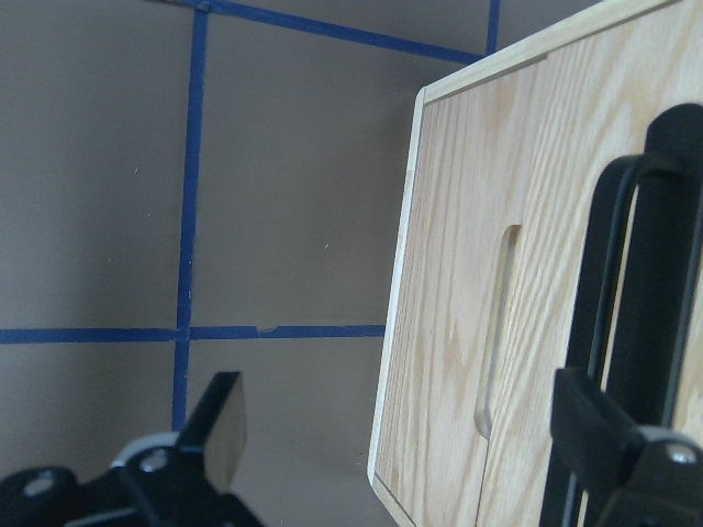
**find the forward offset of the black bar handle @ (670,276) from the fingertips along the gripper's pointing direction**
Roughly 2.7 centimetres ahead of the tips.

**How far must the arm move sideways so the gripper is aligned with the black bar handle @ (670,276)?**
Approximately 9.5 centimetres to the right.

**Am I supposed to move up or down in my camera frame to point at the black bar handle @ (670,276)?**
It's up.

